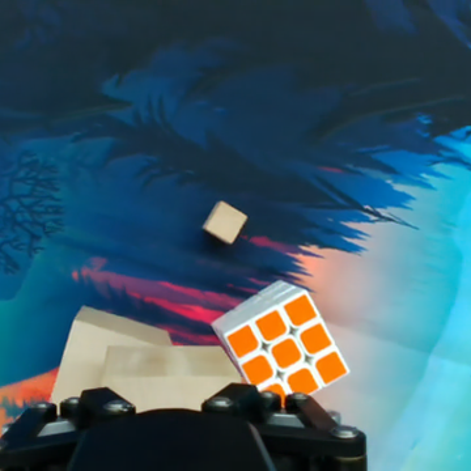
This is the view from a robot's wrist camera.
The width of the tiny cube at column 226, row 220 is 0.9 in.
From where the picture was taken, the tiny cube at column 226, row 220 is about 14.6 in away.
